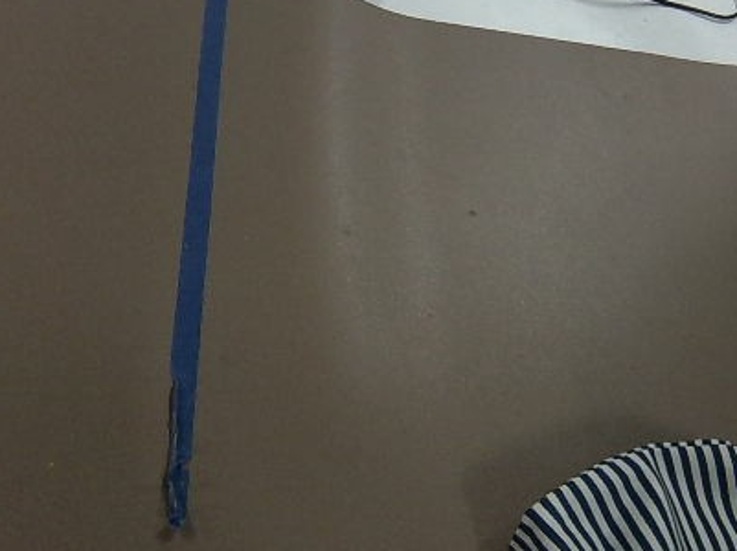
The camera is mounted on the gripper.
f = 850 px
the surface at (x=94, y=54) depth from viewpoint = 39 cm
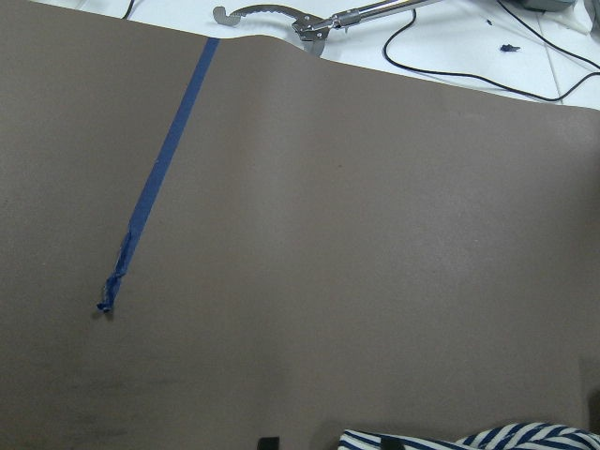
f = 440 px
the surface at (x=555, y=306) depth from viewpoint = 28 cm
